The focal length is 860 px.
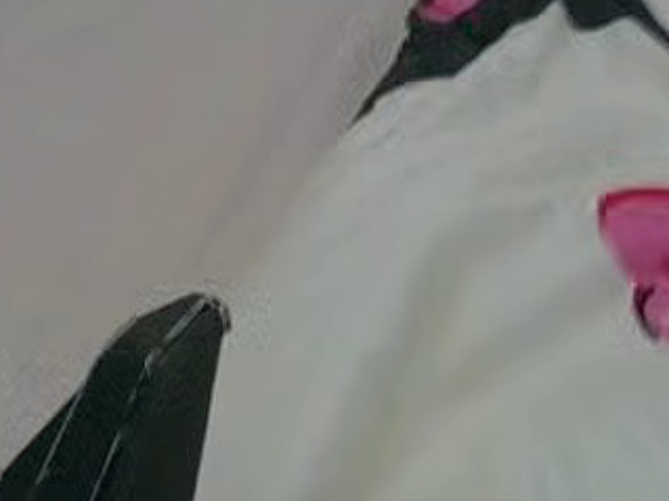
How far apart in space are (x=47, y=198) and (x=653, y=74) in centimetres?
29.5

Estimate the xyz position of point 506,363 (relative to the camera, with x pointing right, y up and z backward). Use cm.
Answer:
(5.5, -3.6, -27.3)

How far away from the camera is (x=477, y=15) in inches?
16.17

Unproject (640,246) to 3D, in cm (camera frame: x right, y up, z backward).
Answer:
(10.8, 0.1, -29.4)

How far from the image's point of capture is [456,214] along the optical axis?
1.031 ft

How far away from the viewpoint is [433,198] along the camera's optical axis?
0.321 m

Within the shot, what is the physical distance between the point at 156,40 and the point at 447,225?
287 millimetres

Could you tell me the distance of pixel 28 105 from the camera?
1.608ft

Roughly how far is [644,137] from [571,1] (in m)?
0.104

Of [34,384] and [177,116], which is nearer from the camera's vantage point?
[34,384]

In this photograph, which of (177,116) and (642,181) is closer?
(642,181)

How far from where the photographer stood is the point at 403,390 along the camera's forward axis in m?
0.278

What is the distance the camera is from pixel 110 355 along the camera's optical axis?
0.093 metres

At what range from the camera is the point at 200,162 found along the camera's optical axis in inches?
17.35

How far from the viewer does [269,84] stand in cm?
48.2

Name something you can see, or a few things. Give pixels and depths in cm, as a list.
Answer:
- blanket (529, 374): 26.8 cm

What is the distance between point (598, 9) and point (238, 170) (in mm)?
195

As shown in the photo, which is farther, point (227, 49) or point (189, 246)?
point (227, 49)
